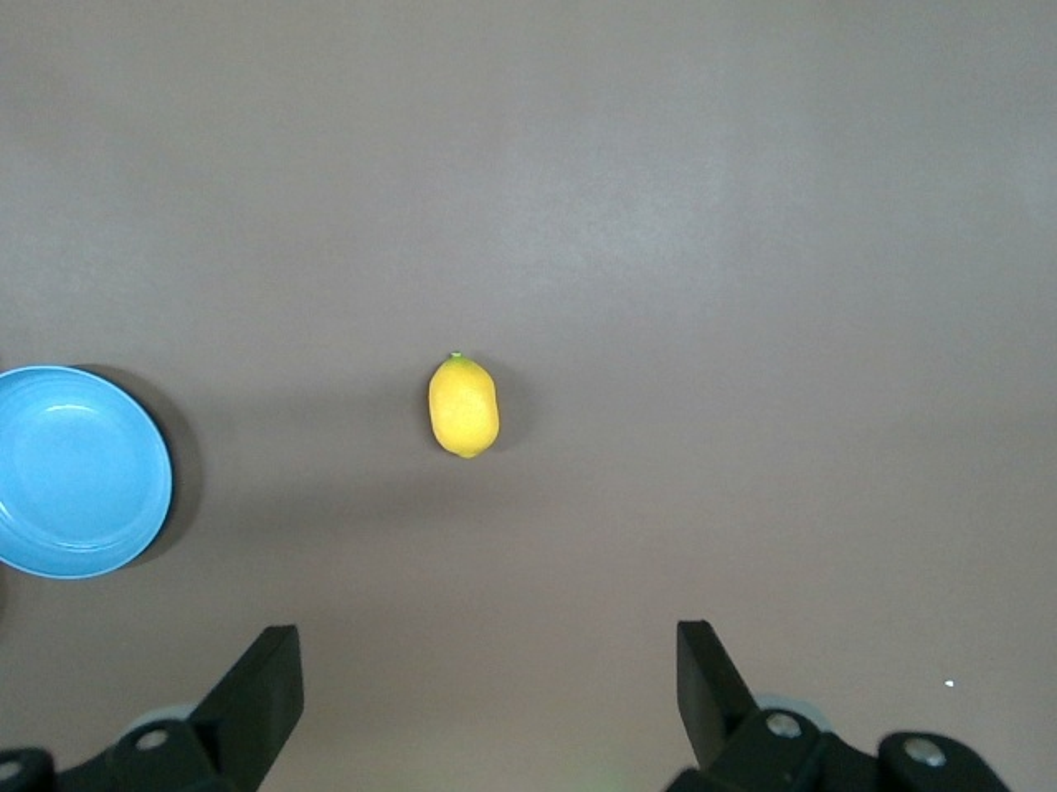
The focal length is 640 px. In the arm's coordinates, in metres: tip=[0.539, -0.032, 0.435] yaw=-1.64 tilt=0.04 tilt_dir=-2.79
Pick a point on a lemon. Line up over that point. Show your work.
Lemon: at (464, 408)
Where the gripper would land: (509, 393)
Gap right in the image ≈ -0.037 m
Gap up in the image ≈ -0.004 m
Image right, in the arm's axes = (cos(yaw), sin(yaw)) = (cos(-1.64), sin(-1.64)) = (-0.069, -0.998)
Image up, in the arm's axes = (-sin(yaw), cos(yaw)) = (0.998, -0.069)
Move = gap right × image right + gap up × image up = -0.037 × (-0.069, -0.998) + (-0.004) × (0.998, -0.069) = (-0.001, 0.037) m
Goal = tip + move = (0.539, -0.032) + (-0.001, 0.037) = (0.538, 0.005) m
Distance to move = √((-0.001)² + 0.037²) = 0.037 m
Lined up before the move (within 0.02 m)? 0.037 ≥ 0.02, so no
